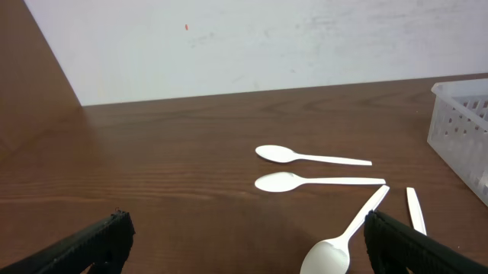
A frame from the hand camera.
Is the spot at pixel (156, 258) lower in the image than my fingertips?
Yes

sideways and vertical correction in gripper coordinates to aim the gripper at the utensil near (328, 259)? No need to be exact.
Right: 81 mm, then down: 141 mm

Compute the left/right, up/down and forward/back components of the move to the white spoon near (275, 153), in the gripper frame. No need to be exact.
Right: 46 mm, then down: 119 mm, then forward: 264 mm

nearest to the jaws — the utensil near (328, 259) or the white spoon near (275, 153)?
The utensil

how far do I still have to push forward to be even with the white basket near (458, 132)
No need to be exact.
199 mm

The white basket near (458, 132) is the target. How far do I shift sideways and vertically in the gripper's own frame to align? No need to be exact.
Right: 258 mm, then down: 53 mm

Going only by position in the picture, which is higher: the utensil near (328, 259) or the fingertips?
The fingertips

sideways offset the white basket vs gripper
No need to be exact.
Right: 258 mm

